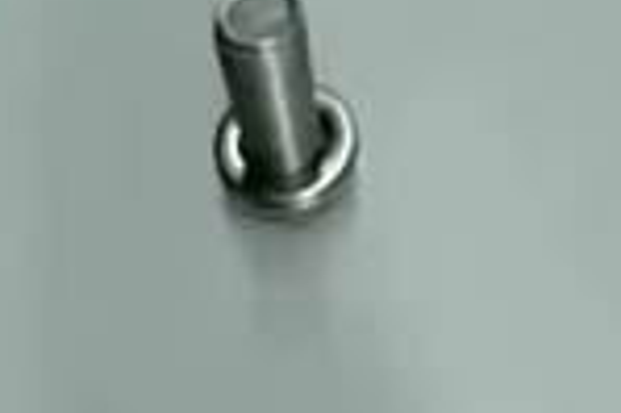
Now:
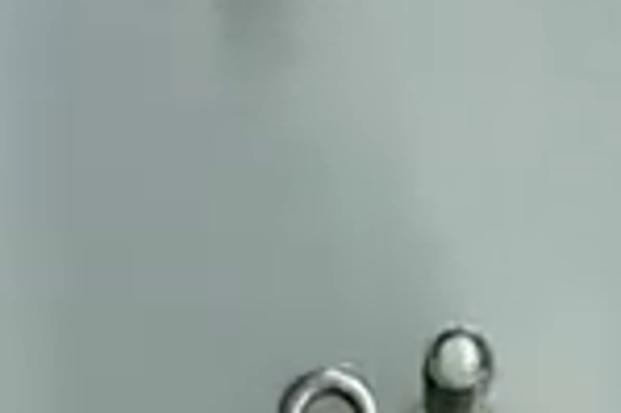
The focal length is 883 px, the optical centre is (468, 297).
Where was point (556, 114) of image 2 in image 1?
[565, 398]
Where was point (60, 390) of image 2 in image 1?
out of view
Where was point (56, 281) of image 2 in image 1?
out of view
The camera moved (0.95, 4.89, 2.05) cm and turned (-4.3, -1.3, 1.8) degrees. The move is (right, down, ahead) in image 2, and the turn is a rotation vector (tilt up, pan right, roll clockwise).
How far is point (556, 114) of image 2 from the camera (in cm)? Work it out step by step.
Match in image 1: (565, 398)
Lens distortion: small
Without the rotation = (565, 398) rotated by (4.3, 1.3, -1.8) degrees = (587, 328)
Shift in y = 328 − 114 = 214 px
Pixels from centre = 328 − 297 = 31 px
Depth = (focal length × move down − pixels from centre × move ahead) / shift = (883 × 4.89 − 31 × 2.05) / 214 = (4317.87 − 63.55) / 214 = 4254.32 / 214 = 19.9 cm
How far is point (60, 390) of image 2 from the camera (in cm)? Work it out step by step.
Match in image 1: out of view, so can't triangulate
Depth by eye ≈ 17.2 cm
